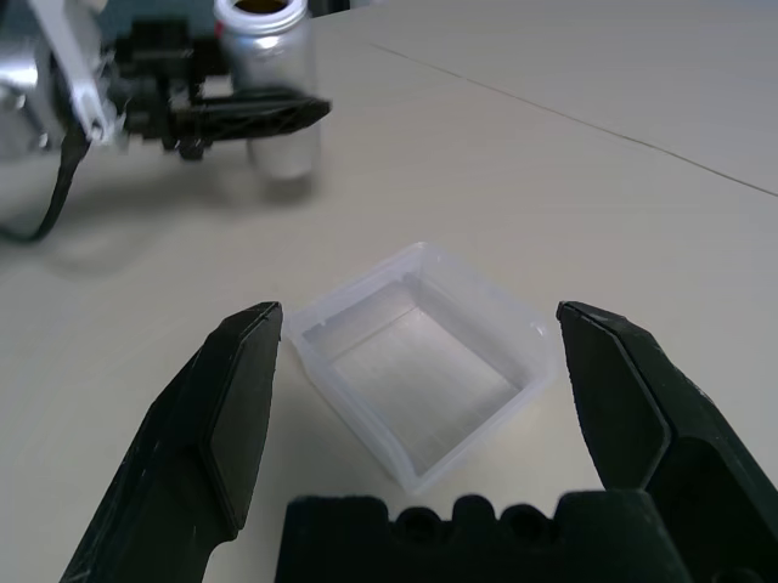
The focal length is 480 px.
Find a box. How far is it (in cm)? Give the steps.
Position in the image: (419, 366)
Edge pixels: (340, 418), (492, 284)
Apparent size = √((492 - 340)² + (418 - 284)²) = 203 px
Physical size ≈ 12.3 cm
Distance from the camera = focal length · physical size / apparent size = 480 · 12.3 / 203 = 29.1 cm
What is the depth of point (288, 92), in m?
0.318
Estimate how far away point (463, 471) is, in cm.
23.4
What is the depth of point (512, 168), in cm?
43.9
